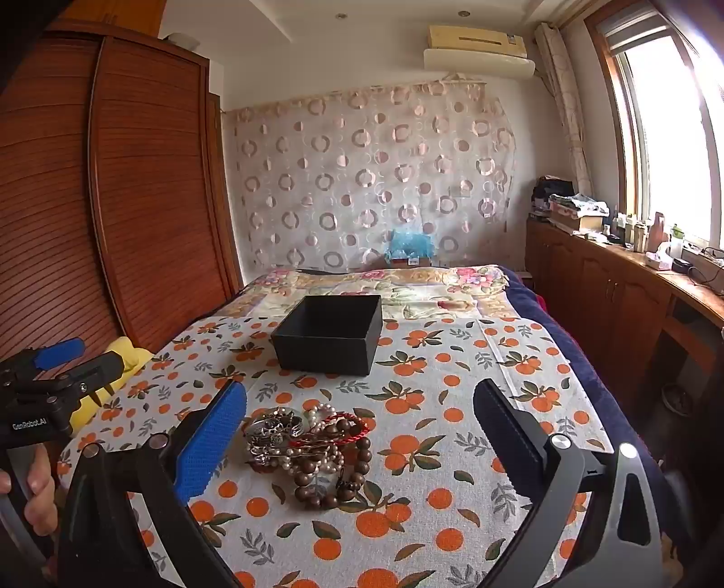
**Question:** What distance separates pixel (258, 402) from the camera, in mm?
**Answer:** approximately 311mm

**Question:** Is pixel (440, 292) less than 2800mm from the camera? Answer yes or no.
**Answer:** yes

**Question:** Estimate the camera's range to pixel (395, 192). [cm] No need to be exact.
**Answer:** approximately 200cm

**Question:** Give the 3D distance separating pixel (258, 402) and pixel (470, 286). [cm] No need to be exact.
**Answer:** approximately 121cm

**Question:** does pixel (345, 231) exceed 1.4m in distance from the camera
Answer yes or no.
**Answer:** yes

